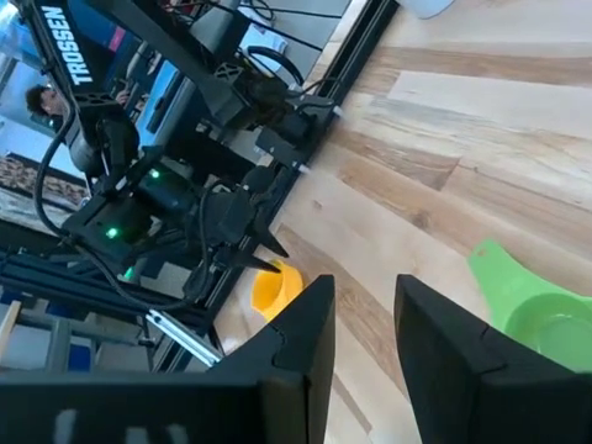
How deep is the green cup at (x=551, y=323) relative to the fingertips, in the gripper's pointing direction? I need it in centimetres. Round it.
14
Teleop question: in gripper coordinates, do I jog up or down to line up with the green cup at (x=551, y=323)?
down
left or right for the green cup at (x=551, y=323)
right
